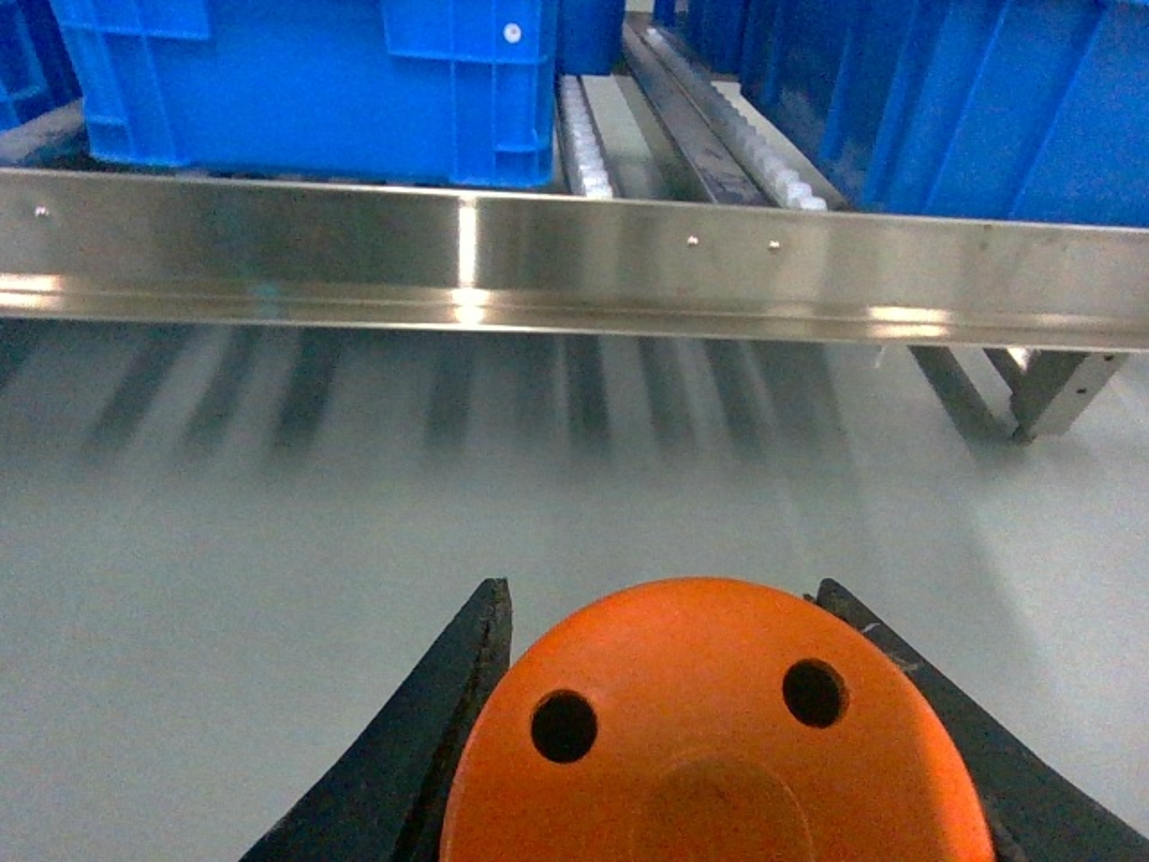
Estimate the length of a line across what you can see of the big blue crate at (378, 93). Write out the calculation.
Real size ≈ 31.6 cm
Edge pixels: (85, 93), (552, 93)
Apparent size = 552 − 85 = 467 px
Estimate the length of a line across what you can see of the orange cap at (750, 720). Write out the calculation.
Real size ≈ 4.4 cm
Edge pixels: (480, 720), (938, 720)
Apparent size = 938 − 480 = 458 px
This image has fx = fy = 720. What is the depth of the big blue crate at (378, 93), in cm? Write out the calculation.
Distance from the camera = focal length × real size / apparent size = 720 × 31.6 / 467 = 48.7 cm
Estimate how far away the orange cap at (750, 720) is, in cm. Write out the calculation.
Distance from the camera = focal length × real size / apparent size = 720 × 4.4 / 458 = 6.9 cm
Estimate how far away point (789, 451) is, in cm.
88.0
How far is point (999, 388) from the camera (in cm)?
101.3
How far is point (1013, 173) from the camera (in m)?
0.539
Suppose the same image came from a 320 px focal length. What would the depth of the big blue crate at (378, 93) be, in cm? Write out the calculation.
Distance from the camera = focal length × real size / apparent size = 320 × 31.6 / 467 = 21.7 cm
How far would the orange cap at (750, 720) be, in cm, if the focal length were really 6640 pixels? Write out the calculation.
Distance from the camera = focal length × real size / apparent size = 6640 × 4.4 / 458 = 63.8 cm
